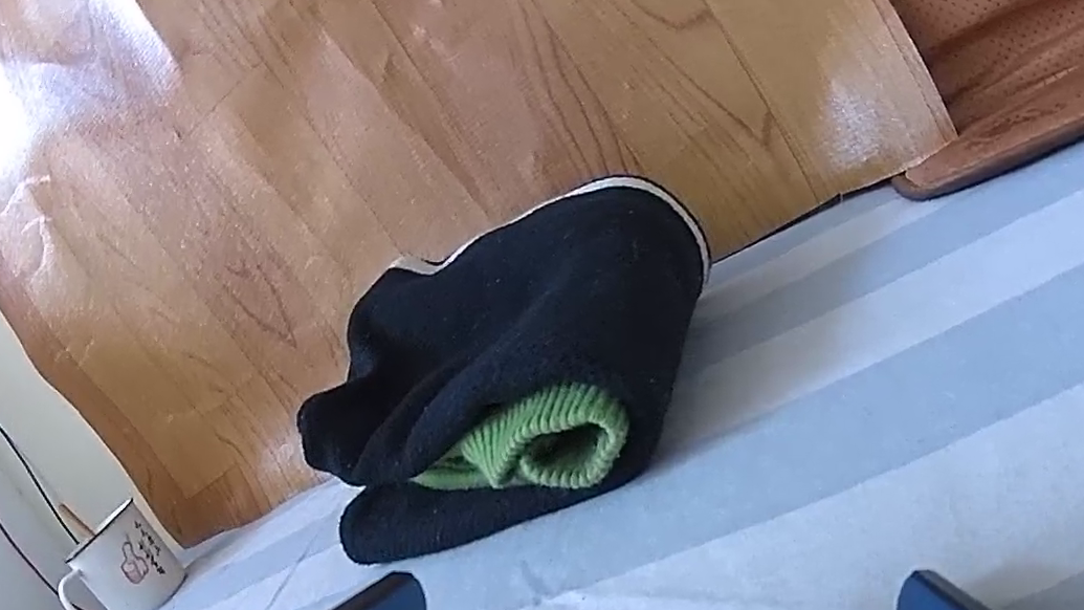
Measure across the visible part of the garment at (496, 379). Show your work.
Physical span ≈ 18.0 cm
Edges: (307, 459), (697, 296)
Span in the image = √((697 − 307)² + (459 − 296)²) = 423 px
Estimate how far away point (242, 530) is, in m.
0.59
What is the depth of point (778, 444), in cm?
23.8
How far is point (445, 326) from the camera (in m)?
0.35
